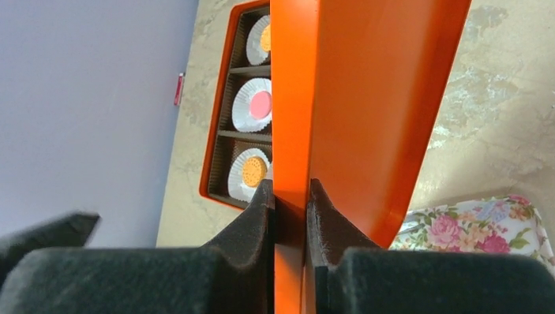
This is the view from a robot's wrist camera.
Find the real distance, not the image one, between pixel (185, 217) and the compartment box near (214, 137). In meters, please. -> About 0.202 m.
Find the real distance, not the image one, between pixel (171, 107) and pixel (279, 241). In meters, please. -> About 0.755 m.
Find the real distance, not the image one, between pixel (72, 114) and pixel (454, 128). In meters, please. -> About 0.638 m.
Find the real distance, not the image one, between pixel (448, 272) and pixel (192, 152). In meters, please. -> About 0.683 m.
Estimate depth: the compartment box near (214, 137). In meters, please. -> About 0.564 m.
From where the camera is, is pixel (448, 272) the more distant one compared to pixel (454, 128)? (yes/no) -> No.
